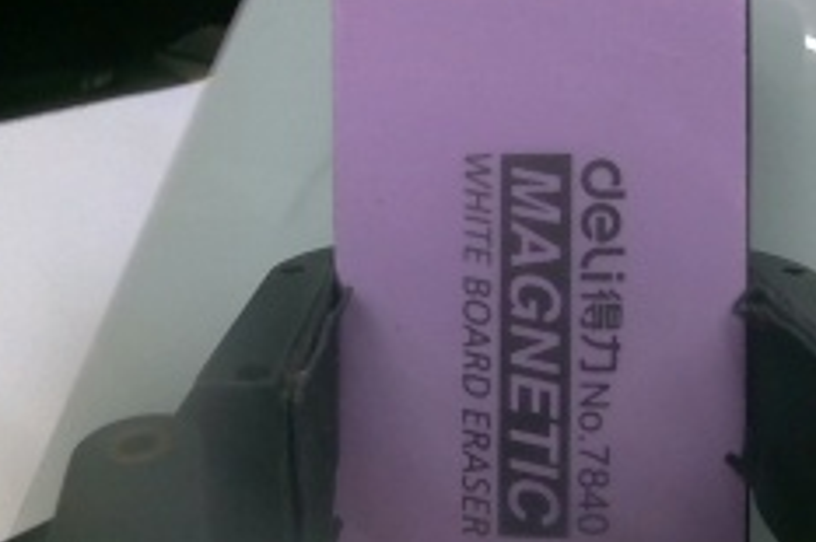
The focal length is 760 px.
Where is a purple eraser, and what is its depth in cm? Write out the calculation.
Position in the image: (544, 131)
Opposite edges: (344, 281), (744, 281)
Apparent size = 744 - 344 = 400 px
True size: about 4.7 cm
Depth = focal length * true size / apparent size = 760 * 4.7 / 400 = 8.9 cm
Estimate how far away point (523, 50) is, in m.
0.089
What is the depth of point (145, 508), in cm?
6.0
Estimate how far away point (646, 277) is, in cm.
8.8
